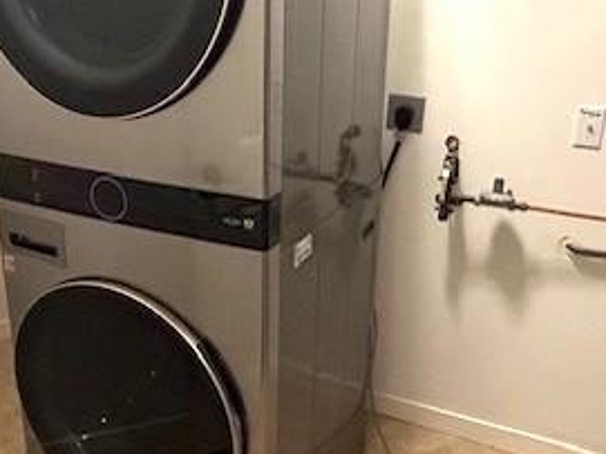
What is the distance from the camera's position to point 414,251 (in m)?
1.69

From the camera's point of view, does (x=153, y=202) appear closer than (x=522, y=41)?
Yes

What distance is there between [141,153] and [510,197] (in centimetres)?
97

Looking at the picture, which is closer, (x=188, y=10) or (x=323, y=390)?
(x=188, y=10)

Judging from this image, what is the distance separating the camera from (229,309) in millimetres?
955

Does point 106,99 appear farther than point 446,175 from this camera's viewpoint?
No

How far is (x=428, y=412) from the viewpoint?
187cm

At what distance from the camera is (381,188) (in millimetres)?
1553

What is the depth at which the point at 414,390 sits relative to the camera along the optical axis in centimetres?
187

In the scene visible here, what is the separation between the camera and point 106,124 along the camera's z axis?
0.93 meters

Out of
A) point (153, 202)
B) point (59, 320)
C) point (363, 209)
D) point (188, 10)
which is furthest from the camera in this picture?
point (363, 209)

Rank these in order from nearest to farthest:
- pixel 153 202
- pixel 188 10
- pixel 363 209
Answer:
pixel 188 10, pixel 153 202, pixel 363 209

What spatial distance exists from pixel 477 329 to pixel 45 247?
3.87 ft

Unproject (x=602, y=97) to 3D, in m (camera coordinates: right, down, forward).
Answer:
(0.71, -0.31, 1.35)

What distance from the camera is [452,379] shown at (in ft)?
5.90

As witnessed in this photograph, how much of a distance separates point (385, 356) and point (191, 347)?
994 mm

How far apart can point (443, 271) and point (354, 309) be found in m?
0.37

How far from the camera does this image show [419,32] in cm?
147

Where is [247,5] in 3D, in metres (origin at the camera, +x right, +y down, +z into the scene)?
(-0.08, -0.30, 0.77)

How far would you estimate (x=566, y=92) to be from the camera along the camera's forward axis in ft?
4.51

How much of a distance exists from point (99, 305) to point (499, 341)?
3.70 ft

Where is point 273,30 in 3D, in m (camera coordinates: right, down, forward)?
(-0.04, -0.27, 0.79)

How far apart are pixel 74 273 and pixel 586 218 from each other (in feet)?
3.89
